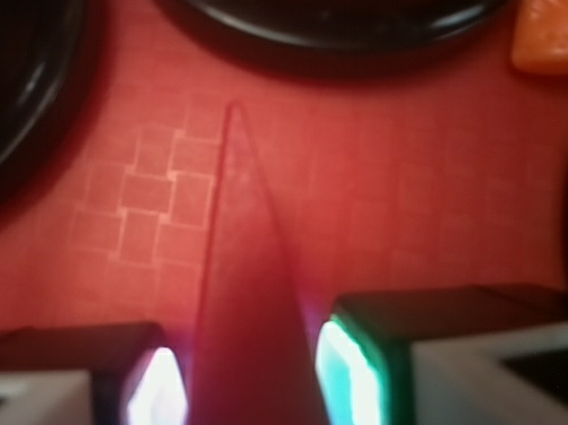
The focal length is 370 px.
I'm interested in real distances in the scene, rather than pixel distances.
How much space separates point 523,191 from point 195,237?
0.064 meters

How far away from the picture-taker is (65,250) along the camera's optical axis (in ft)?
0.216

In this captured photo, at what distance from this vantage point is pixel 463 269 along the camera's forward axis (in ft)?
0.231

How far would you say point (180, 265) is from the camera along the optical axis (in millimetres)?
68

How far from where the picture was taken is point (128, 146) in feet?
0.227

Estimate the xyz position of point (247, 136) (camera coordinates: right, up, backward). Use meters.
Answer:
(-0.007, 0.015, -0.071)

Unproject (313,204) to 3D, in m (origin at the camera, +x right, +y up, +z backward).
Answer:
(0.006, 0.002, -0.070)

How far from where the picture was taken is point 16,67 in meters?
0.058

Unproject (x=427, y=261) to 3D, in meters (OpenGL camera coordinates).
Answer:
(0.026, -0.009, -0.070)

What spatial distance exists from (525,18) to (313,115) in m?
0.046

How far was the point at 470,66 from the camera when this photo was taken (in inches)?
3.01

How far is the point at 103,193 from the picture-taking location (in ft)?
0.222

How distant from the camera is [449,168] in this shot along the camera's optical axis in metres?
0.073

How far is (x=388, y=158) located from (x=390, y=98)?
0.48 inches

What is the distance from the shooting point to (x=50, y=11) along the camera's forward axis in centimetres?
6.1

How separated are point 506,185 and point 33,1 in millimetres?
92

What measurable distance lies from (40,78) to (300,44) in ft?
0.152
